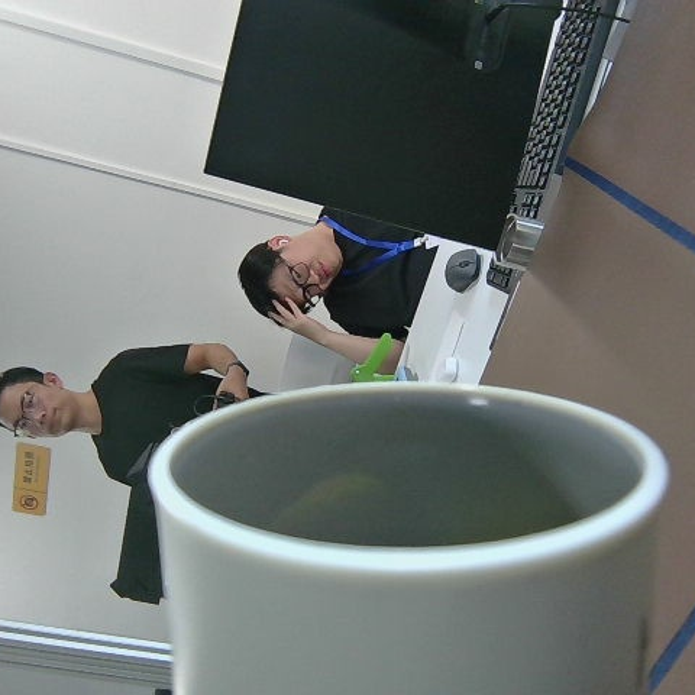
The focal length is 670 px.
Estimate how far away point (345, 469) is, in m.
0.160
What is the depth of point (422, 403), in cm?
15.6
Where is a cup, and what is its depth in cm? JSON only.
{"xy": [396, 536], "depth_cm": 15.8}
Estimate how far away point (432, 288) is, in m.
1.419
